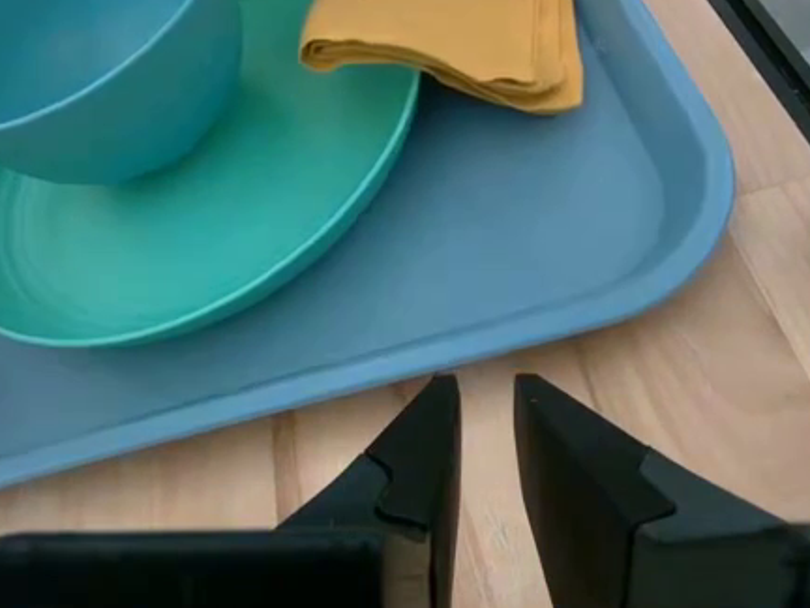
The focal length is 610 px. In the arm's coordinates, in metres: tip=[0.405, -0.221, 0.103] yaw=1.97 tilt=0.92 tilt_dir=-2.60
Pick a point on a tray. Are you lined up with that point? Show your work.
Tray: pixel (642, 207)
Going straight down, the gripper lands at: (515, 514)
Offset right in the picture ≈ 0.059 m
Offset up in the picture ≈ 0.112 m
Picture right, in the arm's axes = (cos(yaw), sin(yaw)) = (cos(1.97), sin(1.97)) = (-0.389, 0.921)
Picture up, in the arm's axes = (-sin(yaw), cos(yaw)) = (-0.921, -0.389)
Move = offset right × picture right + offset up × picture up = 0.059 × (-0.389, 0.921) + 0.112 × (-0.921, -0.389) = (-0.126, 0.011) m
Target = tip + move = (0.405, -0.221) + (-0.126, 0.011) = (0.279, -0.210) m
Length of the move = √((-0.126)² + 0.011²) = 0.126 m
Lined up (within 0.02 m)? 0.126 ≥ 0.02, so no
